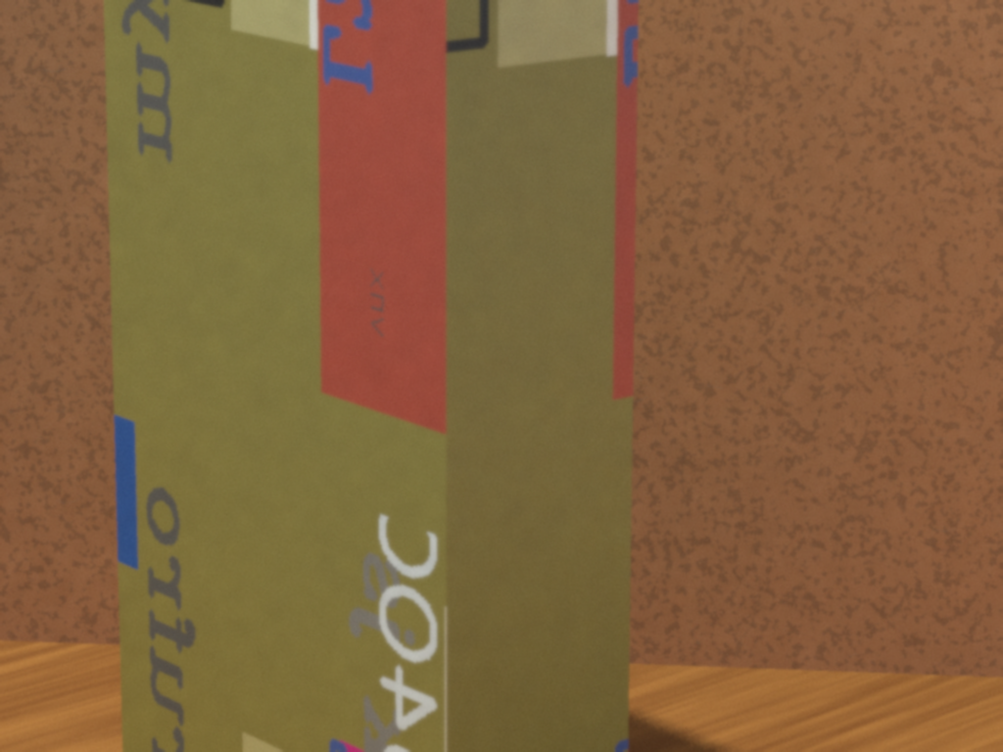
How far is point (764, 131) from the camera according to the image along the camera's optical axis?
0.600 m

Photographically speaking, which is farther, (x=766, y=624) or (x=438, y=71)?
(x=766, y=624)

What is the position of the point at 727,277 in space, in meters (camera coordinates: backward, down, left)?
(-0.607, -0.018, -0.040)

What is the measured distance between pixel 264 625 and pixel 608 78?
0.106 m

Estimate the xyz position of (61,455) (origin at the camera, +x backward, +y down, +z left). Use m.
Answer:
(-0.628, 0.015, 0.081)

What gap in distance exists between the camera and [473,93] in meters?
0.484

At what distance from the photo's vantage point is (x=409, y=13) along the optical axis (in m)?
0.485

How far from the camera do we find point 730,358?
61.1 cm

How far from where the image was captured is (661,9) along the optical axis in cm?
59.7

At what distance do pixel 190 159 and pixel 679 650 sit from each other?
14.9 cm

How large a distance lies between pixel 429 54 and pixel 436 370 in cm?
4.6

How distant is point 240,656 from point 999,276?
0.155 m

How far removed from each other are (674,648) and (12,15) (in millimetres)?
167

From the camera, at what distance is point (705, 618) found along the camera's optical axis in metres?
0.624

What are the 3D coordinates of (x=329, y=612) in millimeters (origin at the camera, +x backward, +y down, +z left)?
(-524, 36, 27)

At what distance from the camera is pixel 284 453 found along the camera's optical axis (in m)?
0.527

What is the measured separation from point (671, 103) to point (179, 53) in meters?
0.105

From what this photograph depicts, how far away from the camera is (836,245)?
1.982 feet

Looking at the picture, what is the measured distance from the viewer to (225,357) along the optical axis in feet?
1.758

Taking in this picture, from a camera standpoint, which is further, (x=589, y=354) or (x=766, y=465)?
(x=766, y=465)

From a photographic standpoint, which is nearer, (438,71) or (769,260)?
(438,71)
